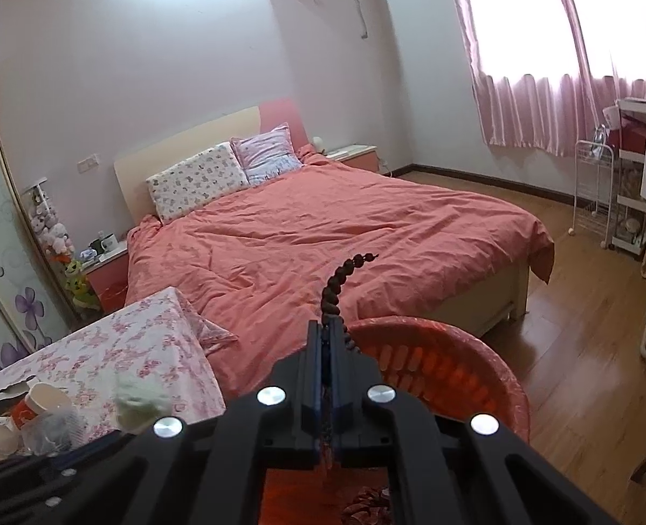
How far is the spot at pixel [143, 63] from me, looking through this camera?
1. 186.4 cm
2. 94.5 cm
1. 186.4 cm
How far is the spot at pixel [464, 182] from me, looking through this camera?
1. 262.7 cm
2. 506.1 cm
1. 262.7 cm
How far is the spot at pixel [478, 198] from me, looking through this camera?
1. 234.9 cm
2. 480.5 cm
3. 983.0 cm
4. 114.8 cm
4. 114.8 cm
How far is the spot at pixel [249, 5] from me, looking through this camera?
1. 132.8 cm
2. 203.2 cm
2. 203.2 cm
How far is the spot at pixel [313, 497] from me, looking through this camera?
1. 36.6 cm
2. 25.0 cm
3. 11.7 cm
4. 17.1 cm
1. 36.6 cm
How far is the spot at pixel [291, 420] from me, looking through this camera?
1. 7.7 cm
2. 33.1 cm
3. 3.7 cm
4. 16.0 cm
1. 7.7 cm
